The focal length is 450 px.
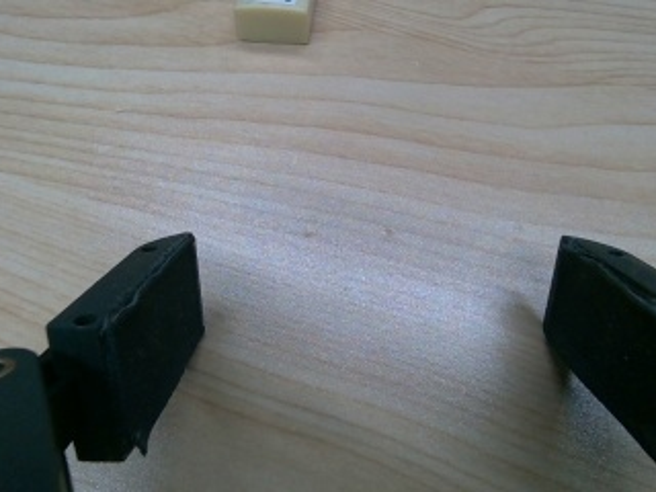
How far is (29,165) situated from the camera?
4.89 inches

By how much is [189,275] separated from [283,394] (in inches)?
1.28

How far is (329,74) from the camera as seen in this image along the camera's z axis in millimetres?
138

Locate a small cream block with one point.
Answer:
[275, 19]

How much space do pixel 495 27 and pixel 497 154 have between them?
0.178 feet

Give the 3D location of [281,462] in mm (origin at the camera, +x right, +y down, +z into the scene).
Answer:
(-9, 43, 89)

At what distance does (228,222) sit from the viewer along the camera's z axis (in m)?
0.114

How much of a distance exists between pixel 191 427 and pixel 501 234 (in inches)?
3.33

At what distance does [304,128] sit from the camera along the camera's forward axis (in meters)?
0.128

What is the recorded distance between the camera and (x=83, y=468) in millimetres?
80

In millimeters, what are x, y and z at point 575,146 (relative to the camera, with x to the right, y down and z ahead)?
(70, -28, 124)

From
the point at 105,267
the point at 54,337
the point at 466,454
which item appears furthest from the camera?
the point at 105,267

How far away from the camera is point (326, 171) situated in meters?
0.121

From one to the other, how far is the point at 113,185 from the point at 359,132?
0.226 ft

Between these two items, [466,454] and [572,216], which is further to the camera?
[572,216]

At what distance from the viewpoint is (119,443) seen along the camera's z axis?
64 millimetres

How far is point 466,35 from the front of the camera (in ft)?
0.478

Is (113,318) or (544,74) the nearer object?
(113,318)
